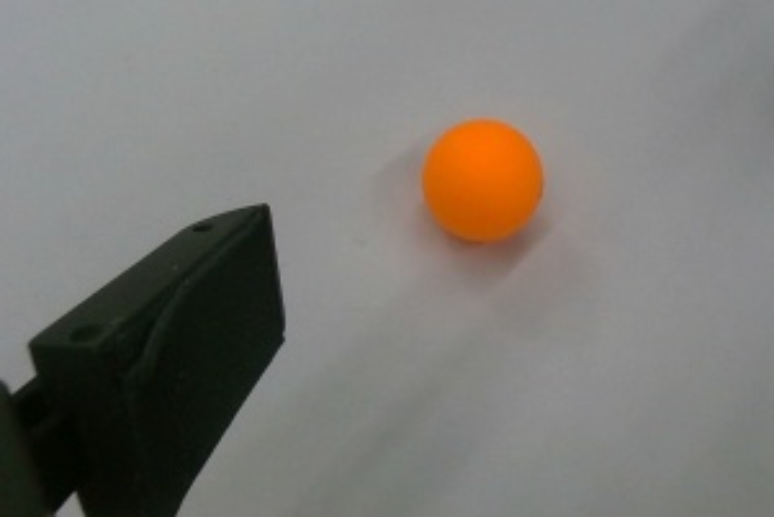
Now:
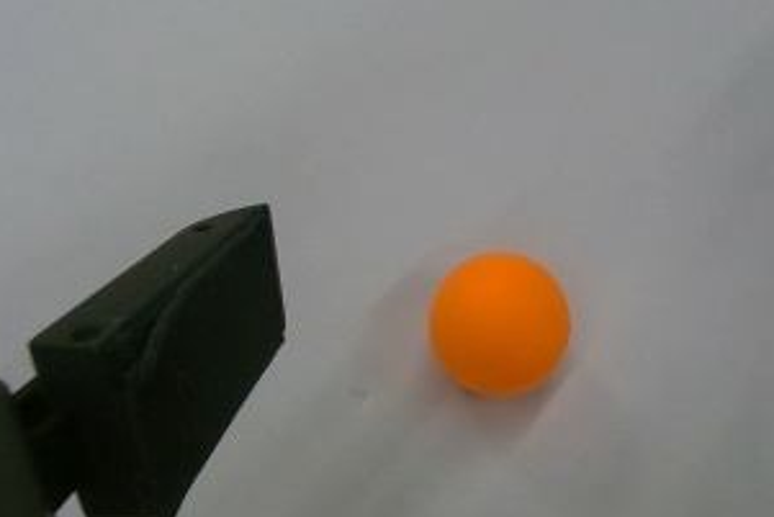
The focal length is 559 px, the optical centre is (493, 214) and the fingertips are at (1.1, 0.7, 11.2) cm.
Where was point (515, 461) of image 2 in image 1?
[493, 301]
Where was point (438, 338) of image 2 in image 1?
[428, 188]
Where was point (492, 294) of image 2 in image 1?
[476, 148]
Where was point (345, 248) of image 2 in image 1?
[349, 131]
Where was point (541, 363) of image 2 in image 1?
[517, 212]
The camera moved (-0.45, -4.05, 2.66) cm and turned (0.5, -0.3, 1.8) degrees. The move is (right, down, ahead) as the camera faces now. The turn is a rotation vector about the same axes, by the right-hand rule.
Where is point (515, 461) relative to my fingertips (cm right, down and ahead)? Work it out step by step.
Same point in image 1: (493, 301)
Lens distortion: small
Corrected for the turn = (493, 301) rotated by (-0.5, 0.3, -1.8) degrees = (499, 306)
Shift in y = 306 - 461 = -155 px
Pixels from centre = 306 - 214 = 92 px
Depth = (focal length * move down - pixels from centre * move ahead) / shift = (559 * (-4.05) - 92 * 2.66) / (-155) = (-2263.95 - 244.72) / (-155) = -2508.67 / (-155) = 16.2 cm
Right of the camera = (x - centre x) * depth / focal length = (515 - 493) * 16.2 / 559 = 0.6 cm
Down from the camera = (y - centre y) * depth / focal length = (461 - 214) * 16.2 / 559 = 7.2 cm
From the fingertips = (right, down, depth) - fingertips = (0.6, 7.2, 16.2) - (1.1, 0.7, 11.2) = (-0.5, 6.5, 5.0) cm
Between the fingers? no
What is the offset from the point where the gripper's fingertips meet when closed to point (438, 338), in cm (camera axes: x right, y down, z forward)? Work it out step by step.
Same point in image 1: (428, 188)
Lens distortion: small
Corrected for the turn = (428, 188) rotated by (-0.5, 0.3, -1.8) degrees = (430, 195)
Shift in y = 195 - 338 = -143 px
Pixels from centre = 195 - 214 = -19 px
Depth = (focal length * move down - pixels from centre * move ahead) / shift = (559 * (-4.05) - (-19) * 2.66) / (-143) = (-2263.95 - (-50.54)) / (-143) = -2213.41 / (-143) = 15.5 cm
Right of the camera = (x - centre x) * depth / focal length = (438 - 493) * 15.5 / 559 = -1.5 cm
Down from the camera = (y - centre y) * depth / focal length = (338 - 214) * 15.5 / 559 = 3.4 cm
From the fingertips = (right, down, depth) - fingertips = (-1.5, 3.4, 15.5) - (1.1, 0.7, 11.2) = (-2.6, 2.7, 4.3) cm
Between the fingers? no
